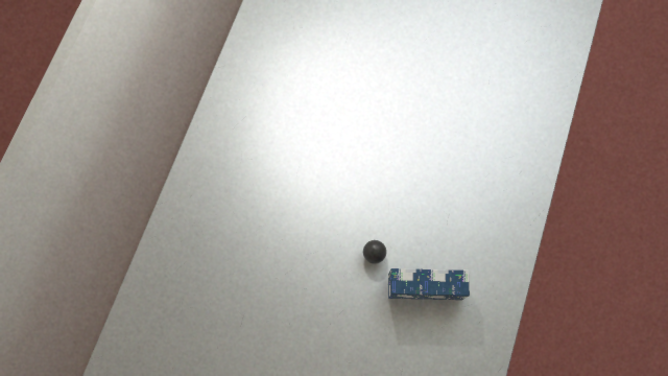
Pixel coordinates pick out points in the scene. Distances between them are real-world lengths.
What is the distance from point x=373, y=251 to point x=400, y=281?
~7.1 centimetres
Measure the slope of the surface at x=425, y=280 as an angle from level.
~0°
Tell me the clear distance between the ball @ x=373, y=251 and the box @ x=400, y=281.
~2.2 centimetres
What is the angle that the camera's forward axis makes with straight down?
~16°
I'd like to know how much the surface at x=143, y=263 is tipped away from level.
~0°
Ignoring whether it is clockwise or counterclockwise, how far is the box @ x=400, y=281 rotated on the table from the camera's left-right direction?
~1°
